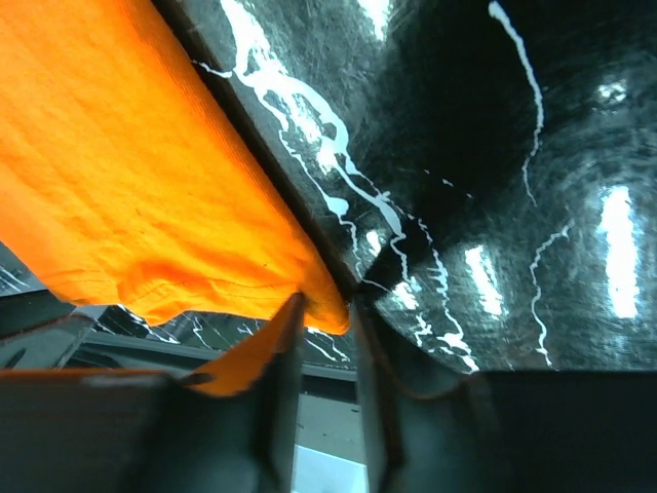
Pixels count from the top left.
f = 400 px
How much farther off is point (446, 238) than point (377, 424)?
4.0 cm.

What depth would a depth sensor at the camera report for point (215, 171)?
11.8 cm.

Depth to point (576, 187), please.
8.4 cm.

